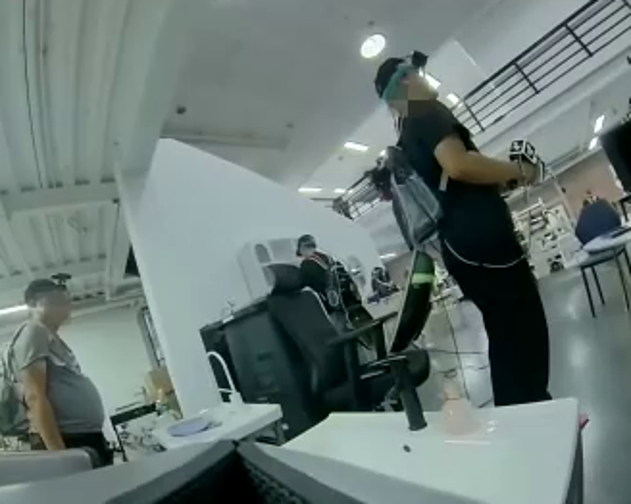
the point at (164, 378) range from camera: 2.24 m.
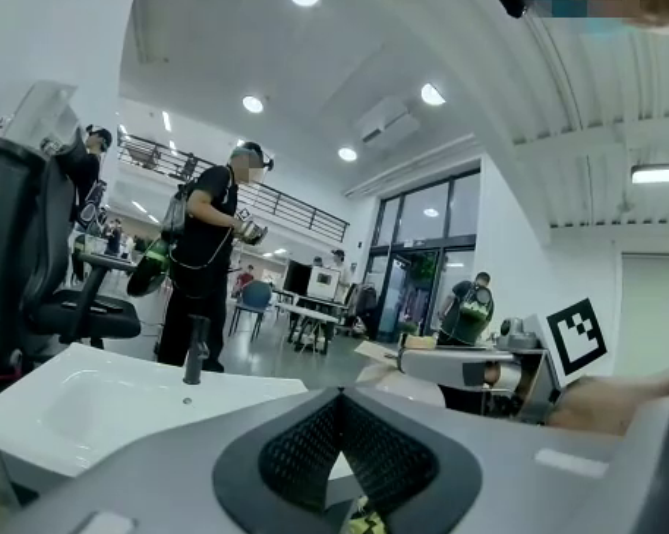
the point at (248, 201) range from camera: 5.88 m.
